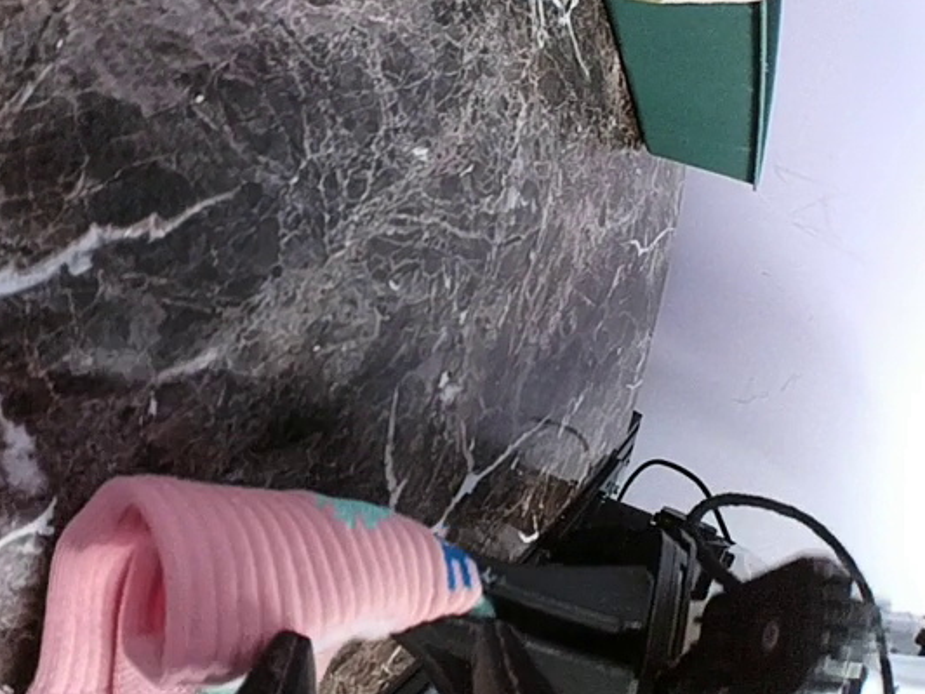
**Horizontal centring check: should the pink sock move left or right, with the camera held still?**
right

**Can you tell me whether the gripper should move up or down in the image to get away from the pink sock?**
down

